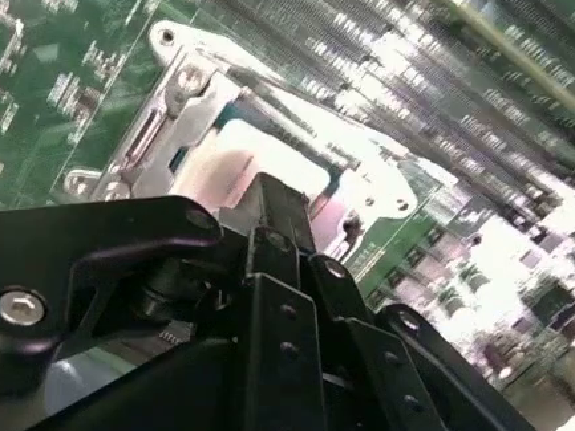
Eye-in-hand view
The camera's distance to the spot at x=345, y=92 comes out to 16.8 cm.
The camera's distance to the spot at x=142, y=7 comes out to 15.4 cm.
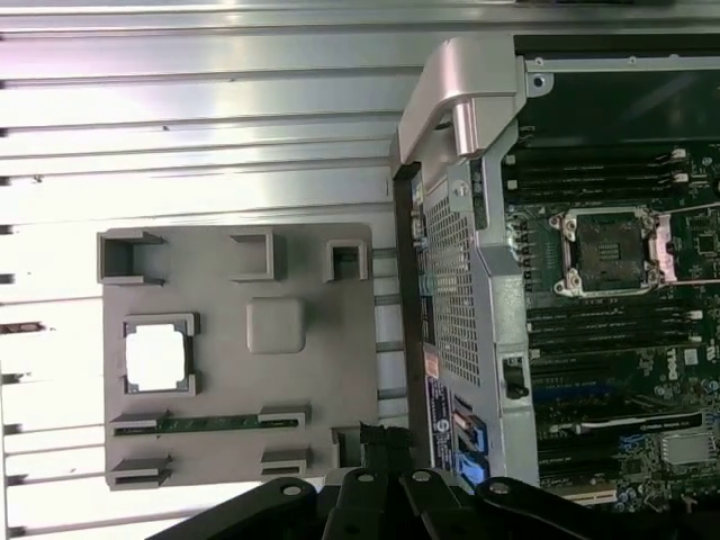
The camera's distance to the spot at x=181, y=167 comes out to 37.1 cm.
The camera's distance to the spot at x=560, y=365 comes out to 36.9 cm.
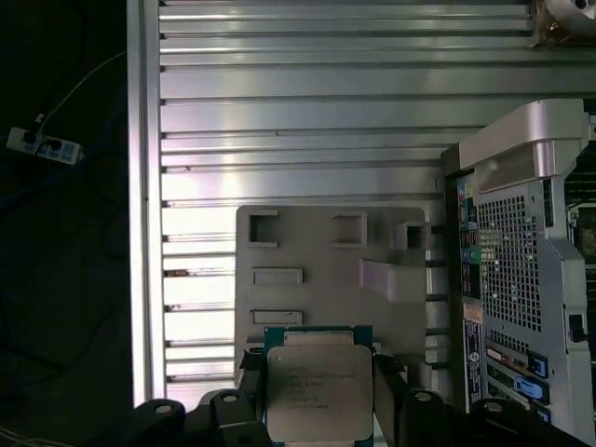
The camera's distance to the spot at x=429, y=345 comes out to 42.8 cm.
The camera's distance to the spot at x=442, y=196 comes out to 43.5 cm.
